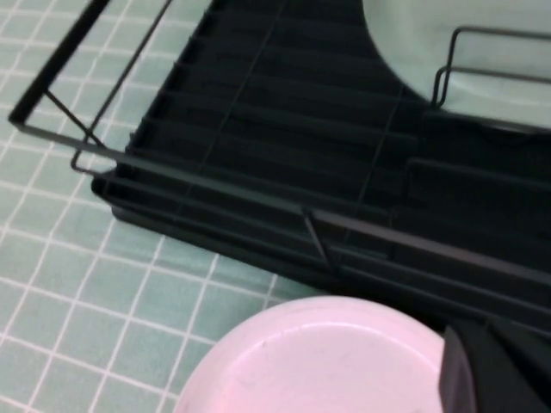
- Along the viewing direction, how far away is the spot at pixel (304, 346)? Reply in plain English.
- The camera is 0.331 meters from the spot at pixel (304, 346).
- Along the viewing direction, how far away is the spot at pixel (217, 63)? Reply in plain English.
- The camera is 0.467 meters from the spot at pixel (217, 63).
- Along the viewing direction, how far away is the spot at pixel (159, 192)? Reply in plain English.
- The camera is 0.408 meters from the spot at pixel (159, 192).
- Along the viewing direction, how far away is the spot at pixel (229, 144)? Reply in plain English.
- The camera is 0.427 meters from the spot at pixel (229, 144).
- Along the viewing direction, how far away is the spot at pixel (226, 365)? Reply in plain English.
- The camera is 0.332 meters from the spot at pixel (226, 365).
